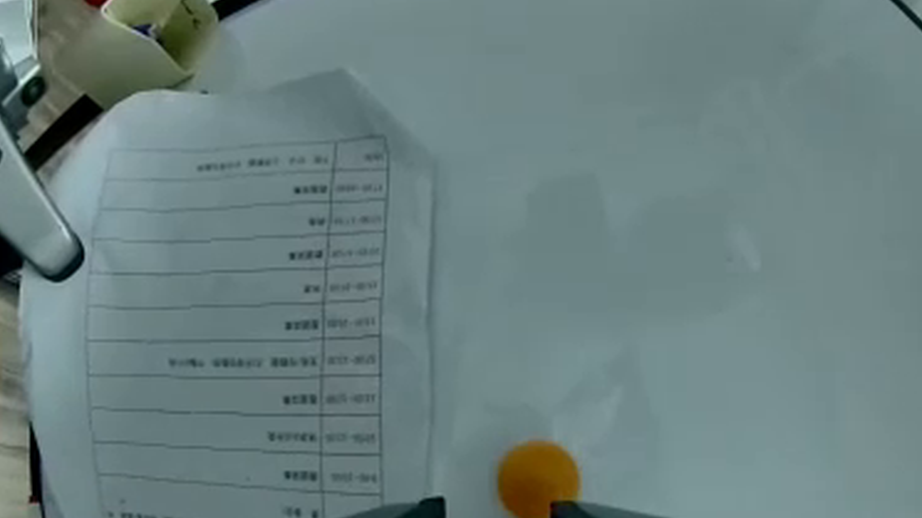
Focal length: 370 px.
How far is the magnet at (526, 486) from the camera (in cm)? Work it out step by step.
Real size ≈ 3.1 cm
Edges: (501, 506), (568, 454)
Apparent size = √((568 - 501)² + (506 - 454)²) = 85 px
Depth = focal length · real size / apparent size = 370 · 3.1 / 85 = 13.5 cm
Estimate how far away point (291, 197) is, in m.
0.188
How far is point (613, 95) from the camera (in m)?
0.191
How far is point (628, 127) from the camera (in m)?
0.182
